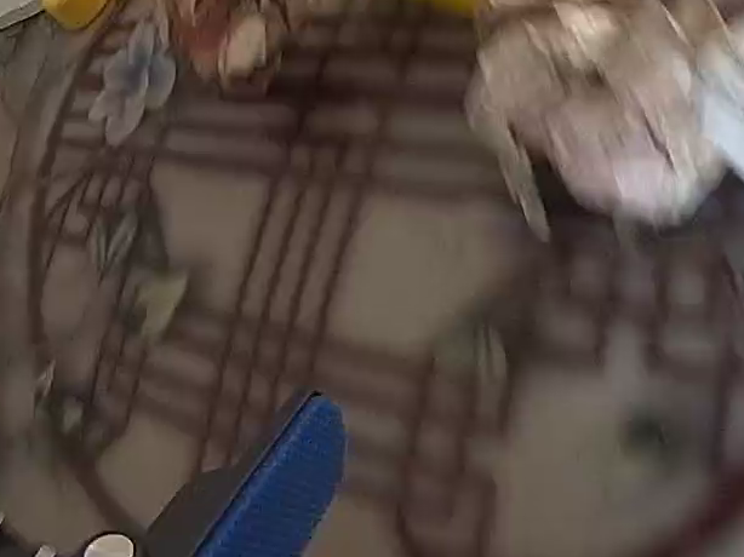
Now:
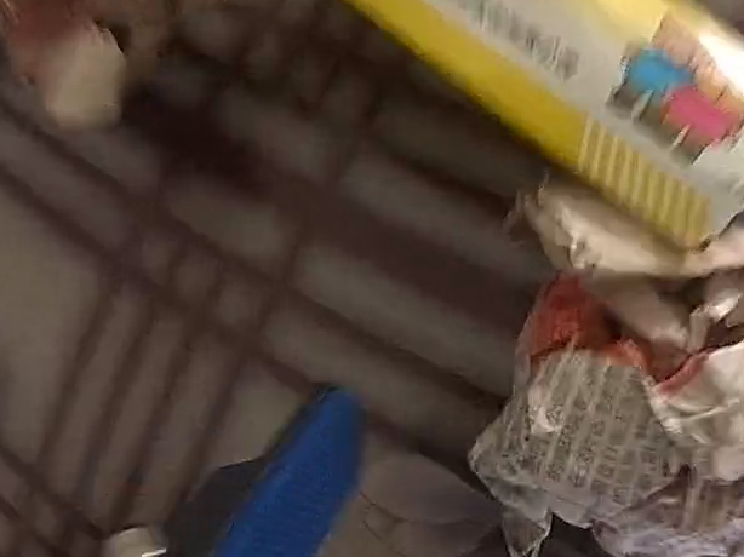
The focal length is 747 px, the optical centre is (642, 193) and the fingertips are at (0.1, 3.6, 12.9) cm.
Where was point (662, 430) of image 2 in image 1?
[544, 53]
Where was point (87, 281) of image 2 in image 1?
[258, 189]
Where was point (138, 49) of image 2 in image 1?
[272, 35]
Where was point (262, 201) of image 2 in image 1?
[358, 103]
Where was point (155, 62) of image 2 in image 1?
[282, 58]
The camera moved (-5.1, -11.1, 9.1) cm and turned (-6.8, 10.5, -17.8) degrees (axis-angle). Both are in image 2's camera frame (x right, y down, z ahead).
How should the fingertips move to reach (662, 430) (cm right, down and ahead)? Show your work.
Match in image 1: (544, 53)
Lens distortion: small
Corrected for the turn = (544, 53) rotated by (6.8, -10.5, 17.8) degrees = (462, -94)
Disparity in y = -94 - 430 = -524 px
Pixels from centre = -94 - 193 = -287 px
Depth = (focal length × move down - pixels from centre × move ahead) / disparity = (747 × (-11.1) - (-287) × 9.1) / (-524) = (-8291.7 - (-2611.7)) / (-524) = -5680 / (-524) = 10.8 cm
Right of the camera ≈ 0.3 cm
Down from the camera ≈ 3.6 cm
Offset = (right, down, depth) - fingertips = (0.3, 3.6, 10.8) - (0.1, 3.6, 12.9) = (0.2, 0.0, -2.1) cm
Between the fingers? yes
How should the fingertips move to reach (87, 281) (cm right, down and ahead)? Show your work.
Match in image 1: (258, 189)
Lens distortion: too large to triangulate
Depth ≈ 15.2 cm
Right of the camera ≈ -14.3 cm
Down from the camera ≈ 2.3 cm
Offset = (right, down, depth) - fingertips = (-14.3, 2.3, 15.2) - (0.1, 3.6, 12.9) = (-14.4, -1.3, 2.3) cm
Between the fingers? no
